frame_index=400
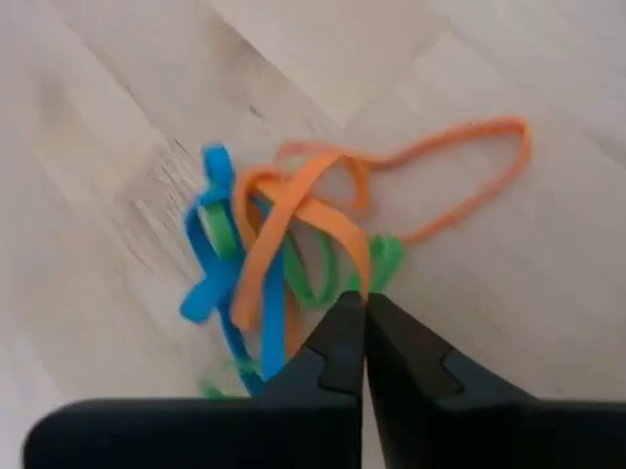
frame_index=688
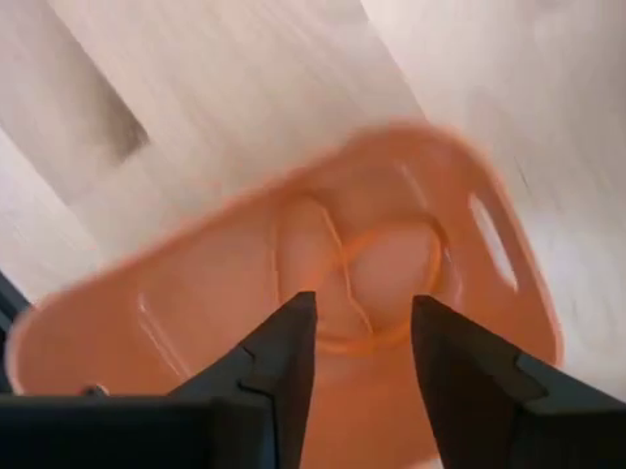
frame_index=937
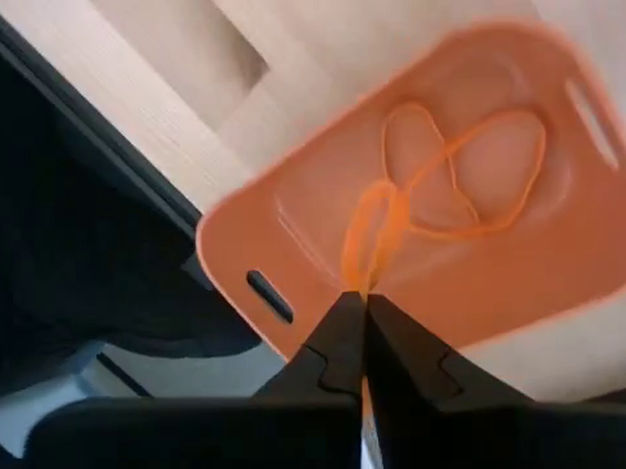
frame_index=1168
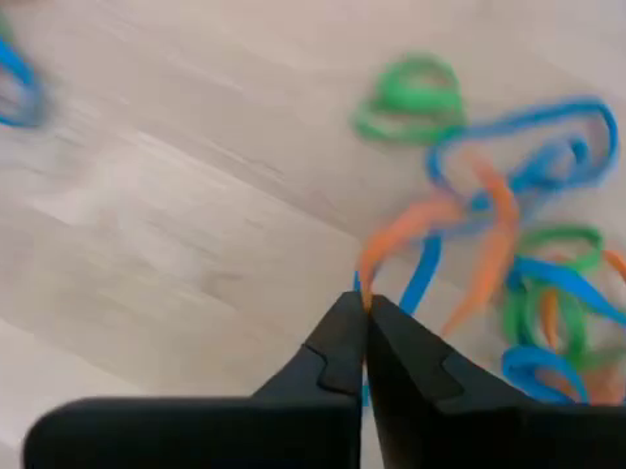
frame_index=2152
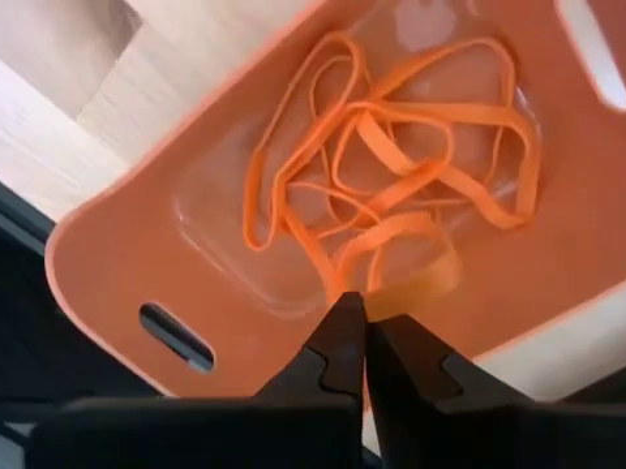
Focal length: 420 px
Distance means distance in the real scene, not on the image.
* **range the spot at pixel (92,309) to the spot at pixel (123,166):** 62mm
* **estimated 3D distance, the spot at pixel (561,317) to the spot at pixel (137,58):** 155mm
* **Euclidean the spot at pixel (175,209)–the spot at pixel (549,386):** 190mm
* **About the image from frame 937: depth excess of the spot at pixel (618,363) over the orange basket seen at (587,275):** 66mm
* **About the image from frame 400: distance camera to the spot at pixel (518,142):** 122mm
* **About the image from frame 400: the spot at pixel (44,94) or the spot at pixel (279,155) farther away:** the spot at pixel (44,94)
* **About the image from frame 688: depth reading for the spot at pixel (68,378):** 143mm
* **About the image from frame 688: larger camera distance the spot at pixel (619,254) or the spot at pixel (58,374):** the spot at pixel (619,254)
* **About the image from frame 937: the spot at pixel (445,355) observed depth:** 71mm
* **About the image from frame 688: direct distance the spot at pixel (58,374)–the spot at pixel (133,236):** 60mm
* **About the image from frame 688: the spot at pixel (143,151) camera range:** 169mm
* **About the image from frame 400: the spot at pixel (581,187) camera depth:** 115mm
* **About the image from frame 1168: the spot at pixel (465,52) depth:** 163mm
